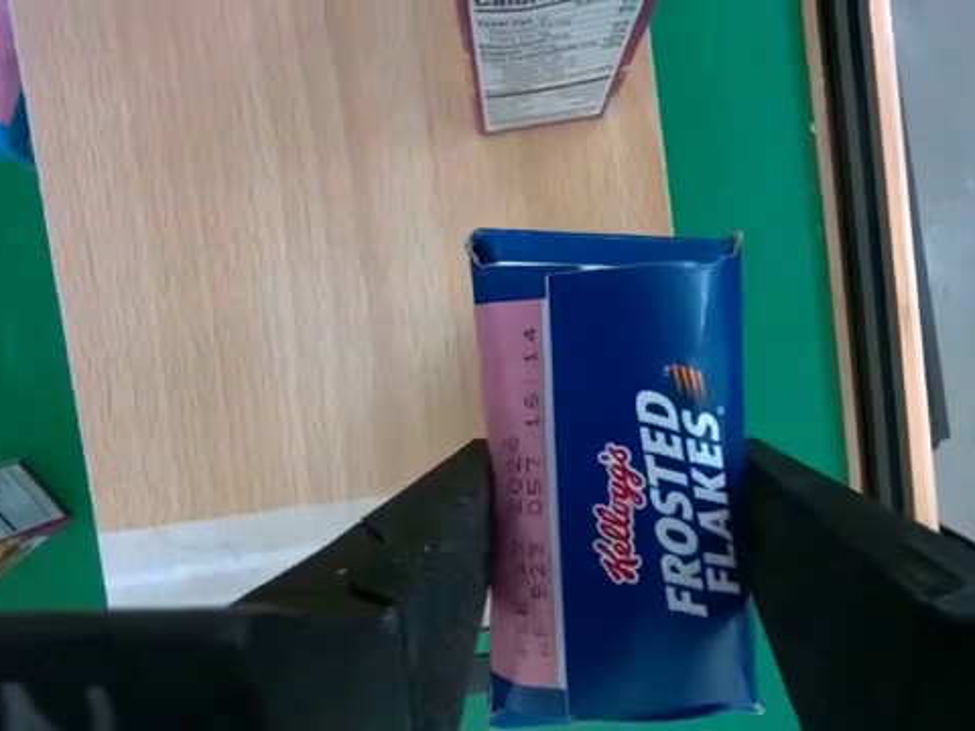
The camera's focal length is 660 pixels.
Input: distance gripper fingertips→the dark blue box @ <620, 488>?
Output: 1.9 cm.
